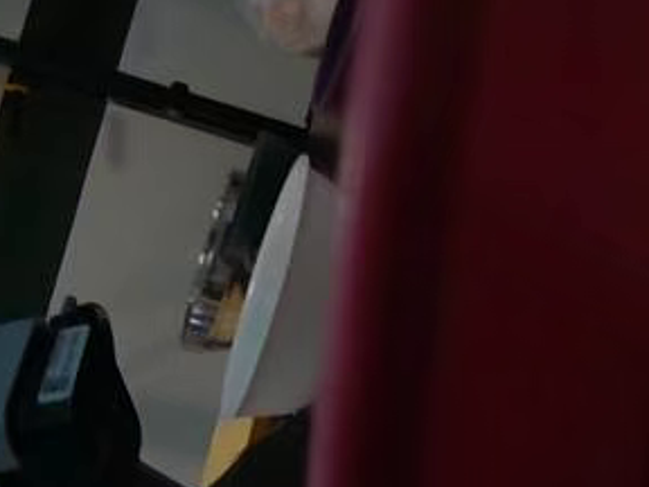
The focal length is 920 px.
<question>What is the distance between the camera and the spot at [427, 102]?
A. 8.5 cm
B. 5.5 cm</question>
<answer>B. 5.5 cm</answer>
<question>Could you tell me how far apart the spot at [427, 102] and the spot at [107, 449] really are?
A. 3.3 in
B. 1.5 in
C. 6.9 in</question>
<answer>C. 6.9 in</answer>
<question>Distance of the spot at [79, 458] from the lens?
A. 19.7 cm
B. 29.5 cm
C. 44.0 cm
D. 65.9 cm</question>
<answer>A. 19.7 cm</answer>
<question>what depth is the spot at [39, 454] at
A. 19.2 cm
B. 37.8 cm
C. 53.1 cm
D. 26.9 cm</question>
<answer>A. 19.2 cm</answer>
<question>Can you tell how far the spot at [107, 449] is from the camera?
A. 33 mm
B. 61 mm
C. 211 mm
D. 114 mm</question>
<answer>C. 211 mm</answer>
